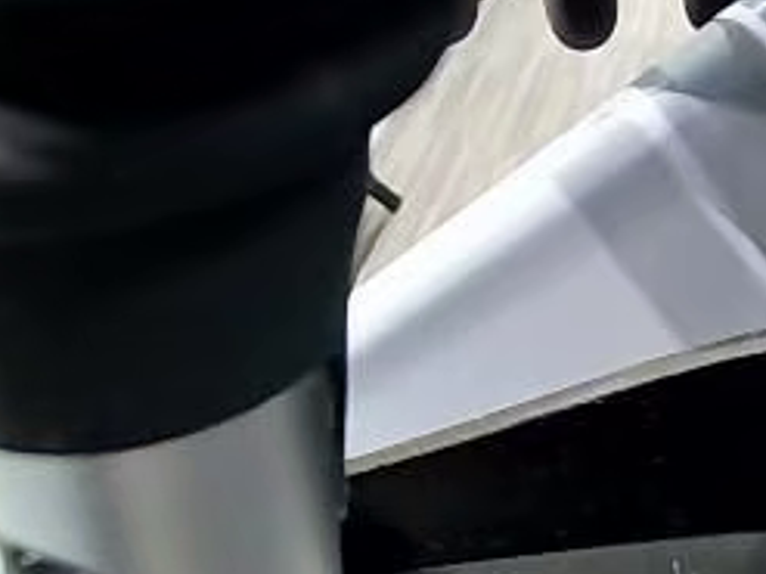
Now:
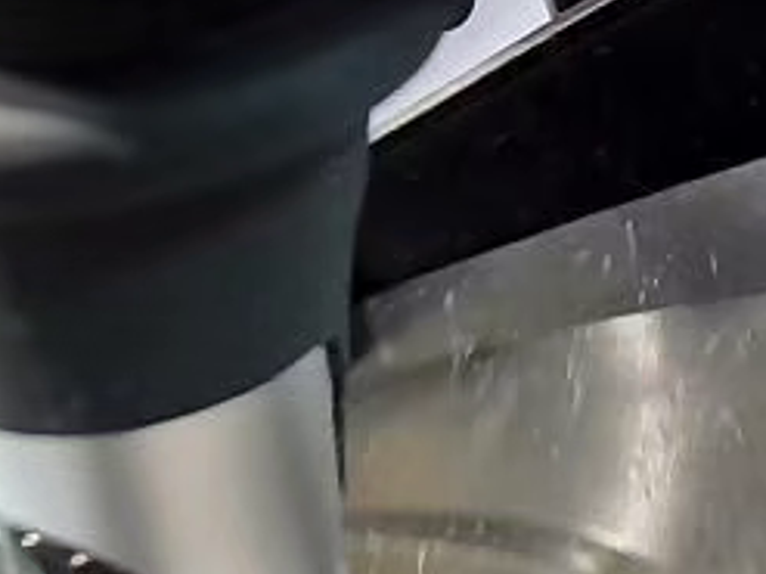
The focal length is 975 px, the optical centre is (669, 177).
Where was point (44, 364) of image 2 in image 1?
on the gripper
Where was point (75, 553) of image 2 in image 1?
on the gripper
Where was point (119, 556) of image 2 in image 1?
on the gripper
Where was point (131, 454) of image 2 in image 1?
on the gripper
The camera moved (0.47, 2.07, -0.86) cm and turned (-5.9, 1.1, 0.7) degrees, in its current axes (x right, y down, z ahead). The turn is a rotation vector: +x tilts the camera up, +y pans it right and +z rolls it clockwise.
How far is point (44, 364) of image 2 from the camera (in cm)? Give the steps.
In image 1: it moves with the camera, so can't triangulate
Depth by eye ≈ 6.1 cm
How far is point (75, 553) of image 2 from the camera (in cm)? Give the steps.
In image 1: it moves with the camera, so can't triangulate
Depth by eye ≈ 7.1 cm
